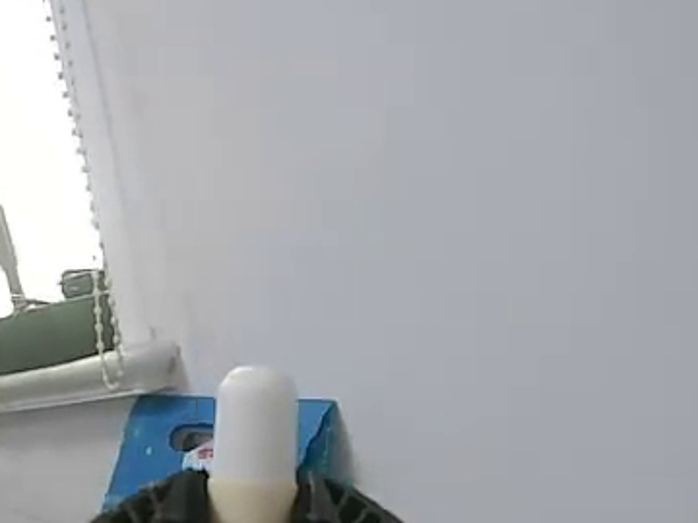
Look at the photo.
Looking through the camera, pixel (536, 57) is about 43.0 centimeters away.
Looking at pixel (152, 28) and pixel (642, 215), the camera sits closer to pixel (642, 215).
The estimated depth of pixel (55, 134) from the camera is 87.0 centimeters.
